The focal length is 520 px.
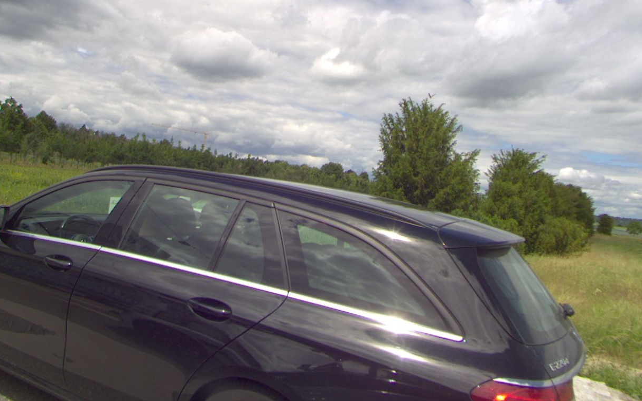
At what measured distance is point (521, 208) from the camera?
90.6ft

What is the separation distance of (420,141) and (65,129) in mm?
55506

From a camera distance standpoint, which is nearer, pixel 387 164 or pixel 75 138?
pixel 387 164

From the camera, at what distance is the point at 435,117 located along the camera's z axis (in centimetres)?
1611

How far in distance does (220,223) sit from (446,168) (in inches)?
553

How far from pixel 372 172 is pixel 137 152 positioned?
60.4 metres

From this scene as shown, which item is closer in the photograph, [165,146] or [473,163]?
[473,163]

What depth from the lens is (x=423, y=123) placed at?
16.5m

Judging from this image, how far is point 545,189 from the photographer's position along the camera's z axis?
121 feet

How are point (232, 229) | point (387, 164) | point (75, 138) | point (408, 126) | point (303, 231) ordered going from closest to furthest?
point (303, 231) < point (232, 229) < point (408, 126) < point (387, 164) < point (75, 138)

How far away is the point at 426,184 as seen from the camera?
1587 centimetres

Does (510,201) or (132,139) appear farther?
(132,139)

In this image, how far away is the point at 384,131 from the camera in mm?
16469

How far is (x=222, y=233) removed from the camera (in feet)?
11.8

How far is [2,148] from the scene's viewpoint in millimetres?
59138

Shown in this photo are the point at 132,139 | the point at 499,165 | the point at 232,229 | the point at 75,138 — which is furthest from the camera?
the point at 132,139

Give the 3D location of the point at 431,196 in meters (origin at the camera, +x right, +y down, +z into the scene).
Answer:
(3.27, -0.14, 16.07)

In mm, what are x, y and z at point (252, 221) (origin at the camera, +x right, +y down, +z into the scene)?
(-335, 99, 2531)

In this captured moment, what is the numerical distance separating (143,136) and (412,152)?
65760 millimetres

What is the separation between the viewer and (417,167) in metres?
15.9

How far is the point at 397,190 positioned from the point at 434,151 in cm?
154

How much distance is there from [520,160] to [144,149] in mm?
54026

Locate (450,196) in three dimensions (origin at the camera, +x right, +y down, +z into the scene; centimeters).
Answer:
(374, -12, 1584)
